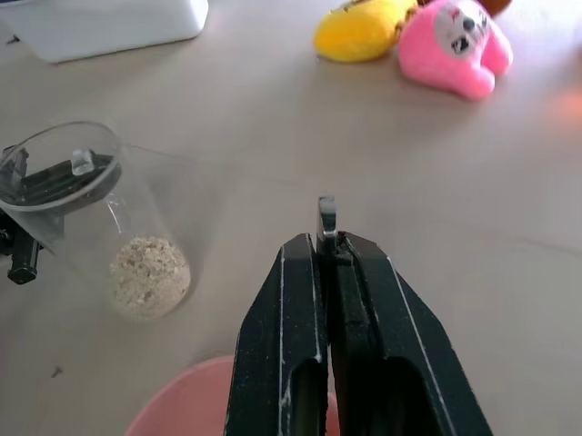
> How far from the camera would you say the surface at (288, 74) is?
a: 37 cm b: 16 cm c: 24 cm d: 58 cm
a: 37 cm
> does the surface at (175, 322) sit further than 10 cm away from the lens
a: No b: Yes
b: Yes
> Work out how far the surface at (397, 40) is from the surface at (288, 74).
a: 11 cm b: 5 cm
a: 11 cm
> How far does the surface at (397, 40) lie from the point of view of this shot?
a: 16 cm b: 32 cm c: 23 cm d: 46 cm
b: 32 cm
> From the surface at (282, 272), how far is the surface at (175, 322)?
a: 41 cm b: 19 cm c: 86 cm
b: 19 cm
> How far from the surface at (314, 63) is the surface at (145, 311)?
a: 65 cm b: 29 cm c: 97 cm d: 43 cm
b: 29 cm
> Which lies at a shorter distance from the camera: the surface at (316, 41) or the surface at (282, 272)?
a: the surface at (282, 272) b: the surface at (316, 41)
a: the surface at (282, 272)
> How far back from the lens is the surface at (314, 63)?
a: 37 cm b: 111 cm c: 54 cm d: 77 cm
a: 37 cm
